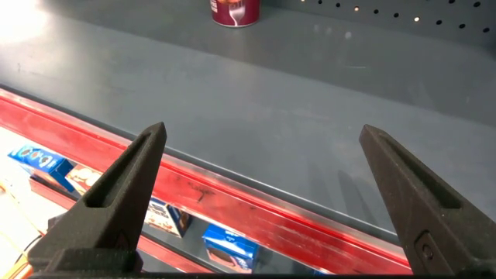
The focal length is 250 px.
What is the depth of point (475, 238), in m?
0.068
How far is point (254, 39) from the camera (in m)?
0.333
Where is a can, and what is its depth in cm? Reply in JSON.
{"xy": [235, 12], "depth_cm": 35.0}
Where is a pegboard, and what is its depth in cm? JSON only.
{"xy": [459, 20], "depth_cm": 33.6}
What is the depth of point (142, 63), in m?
0.299
